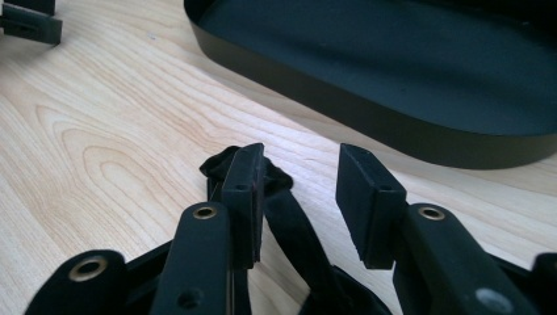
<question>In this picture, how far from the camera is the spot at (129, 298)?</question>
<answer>6cm.</answer>
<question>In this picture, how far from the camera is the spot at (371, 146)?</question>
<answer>17cm.</answer>
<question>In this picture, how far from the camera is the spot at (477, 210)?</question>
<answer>14cm.</answer>
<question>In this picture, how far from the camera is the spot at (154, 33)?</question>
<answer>26cm.</answer>
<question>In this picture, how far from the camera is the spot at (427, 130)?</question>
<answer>14cm.</answer>
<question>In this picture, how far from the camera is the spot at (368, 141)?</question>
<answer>17cm.</answer>
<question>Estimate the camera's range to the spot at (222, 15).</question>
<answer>26cm.</answer>
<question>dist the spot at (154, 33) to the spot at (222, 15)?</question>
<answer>7cm.</answer>
